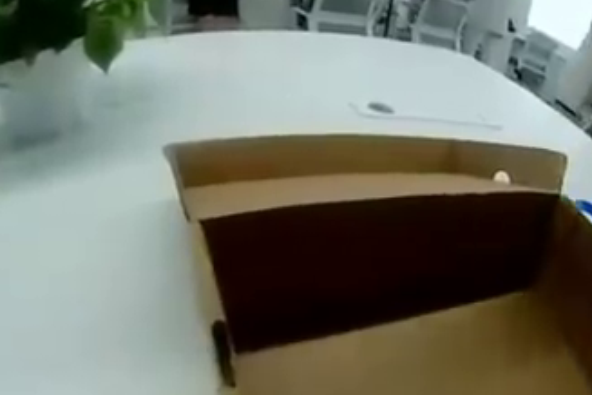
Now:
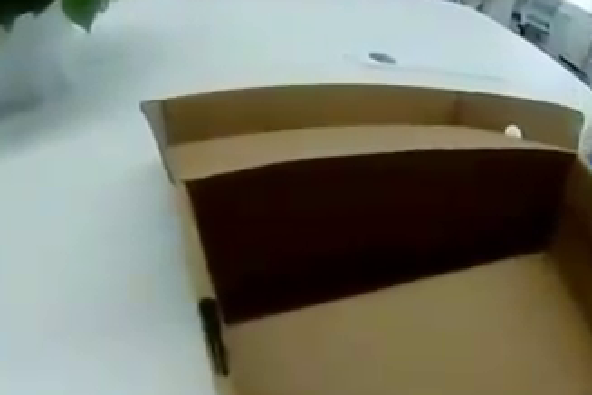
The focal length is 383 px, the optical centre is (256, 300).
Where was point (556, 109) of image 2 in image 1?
[543, 154]
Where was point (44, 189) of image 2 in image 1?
[61, 220]
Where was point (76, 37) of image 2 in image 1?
[94, 76]
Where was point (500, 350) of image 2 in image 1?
[489, 379]
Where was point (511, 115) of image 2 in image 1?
[500, 161]
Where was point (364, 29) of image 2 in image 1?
[365, 79]
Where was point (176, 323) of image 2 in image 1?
[186, 352]
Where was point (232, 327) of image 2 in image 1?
[239, 355]
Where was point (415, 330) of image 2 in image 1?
[408, 361]
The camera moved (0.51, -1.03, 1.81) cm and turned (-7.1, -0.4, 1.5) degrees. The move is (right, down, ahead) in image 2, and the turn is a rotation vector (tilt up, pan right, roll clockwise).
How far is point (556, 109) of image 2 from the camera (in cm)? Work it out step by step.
Same point in image 1: (543, 154)
Lens distortion: too large to triangulate
Depth ≈ 21.2 cm
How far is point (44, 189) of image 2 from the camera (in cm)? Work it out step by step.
Same point in image 1: (61, 220)
Lens distortion: too large to triangulate
Depth ≈ 29.0 cm
